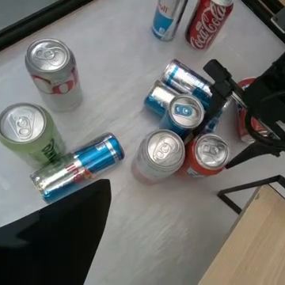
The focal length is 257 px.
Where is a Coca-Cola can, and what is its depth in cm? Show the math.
Pixel: (210, 22)
Opposite edges: (192, 16), (222, 27)
Size in the image = √((222 - 192)² + (27 - 16)²) = 32 px
Actual size ≈ 6.2 cm
Depth = focal length · actual size / size in the image = 257 · 6.2 / 32 = 49.8 cm
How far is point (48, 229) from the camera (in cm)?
6.6
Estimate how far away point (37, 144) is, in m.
0.319
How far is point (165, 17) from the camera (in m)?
0.484
